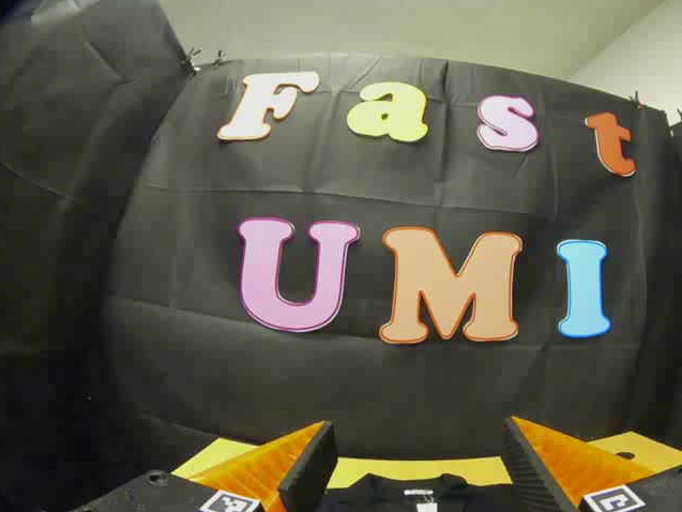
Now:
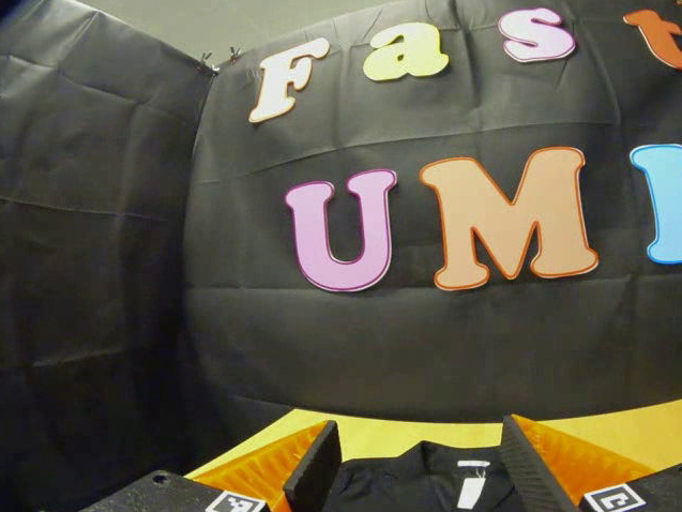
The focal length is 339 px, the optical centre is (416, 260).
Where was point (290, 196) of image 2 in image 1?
[245, 226]
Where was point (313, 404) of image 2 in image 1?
[239, 434]
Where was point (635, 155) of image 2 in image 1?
[561, 247]
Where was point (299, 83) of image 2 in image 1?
[279, 111]
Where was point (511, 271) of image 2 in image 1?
[446, 332]
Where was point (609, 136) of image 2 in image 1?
[545, 228]
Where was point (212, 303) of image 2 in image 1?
[135, 318]
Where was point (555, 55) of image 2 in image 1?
[518, 147]
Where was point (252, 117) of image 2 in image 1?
[221, 133]
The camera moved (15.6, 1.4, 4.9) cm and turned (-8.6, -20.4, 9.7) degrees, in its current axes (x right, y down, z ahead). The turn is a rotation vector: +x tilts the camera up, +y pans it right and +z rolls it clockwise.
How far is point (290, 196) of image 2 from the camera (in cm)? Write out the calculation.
Match in image 1: (245, 226)
Lens distortion: too large to triangulate
Depth by eye ~ 78.4 cm
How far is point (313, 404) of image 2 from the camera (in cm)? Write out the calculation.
Match in image 1: (239, 434)
Lens distortion: too large to triangulate
Depth by eye ~ 74.8 cm
